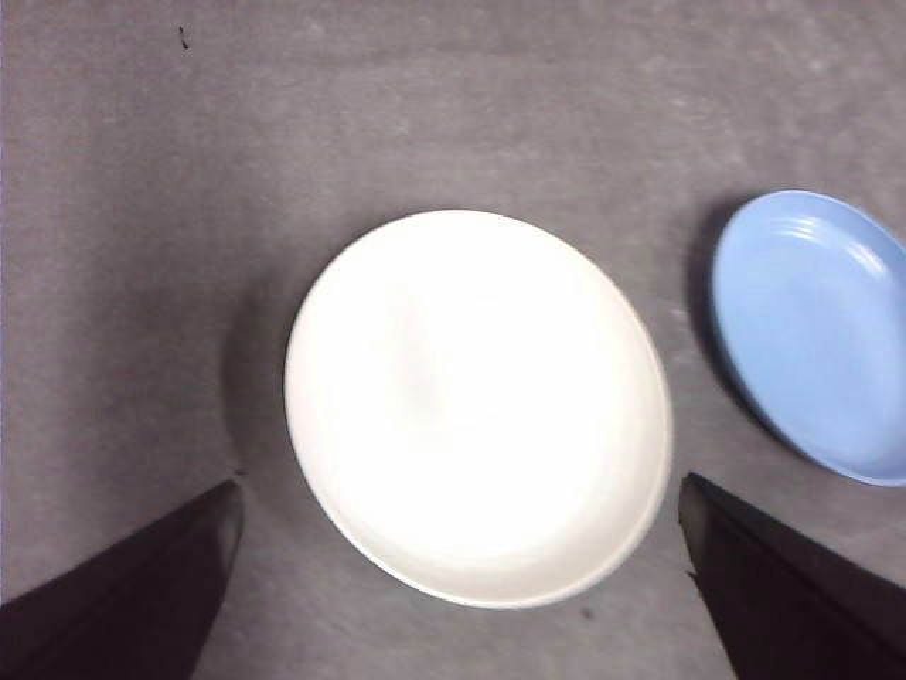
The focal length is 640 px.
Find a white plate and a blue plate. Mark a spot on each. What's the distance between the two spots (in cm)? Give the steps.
White plate: pixel (479, 403), depth ≈ 34.6 cm
Blue plate: pixel (810, 272), depth ≈ 45.2 cm
Difference across the image ≈ 24.8 cm
Depth difference = 45.2 - 34.6 = 10.6 cm
Total distance = sqrt(difference across the image^2 + depth difference^2) = sqrt(24.8^2 + 10.6^2) = 27.0 cm
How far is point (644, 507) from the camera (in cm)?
32.8
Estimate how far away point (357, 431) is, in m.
0.318
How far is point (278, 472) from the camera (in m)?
0.305
